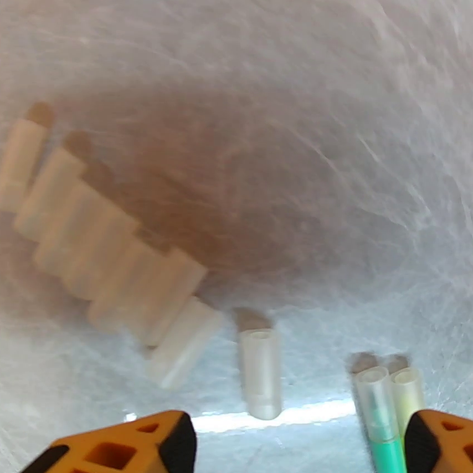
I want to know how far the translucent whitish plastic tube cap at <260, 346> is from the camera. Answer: Roughly 14.3 cm from the viewpoint.
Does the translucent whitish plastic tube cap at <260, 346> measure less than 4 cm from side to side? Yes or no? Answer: yes
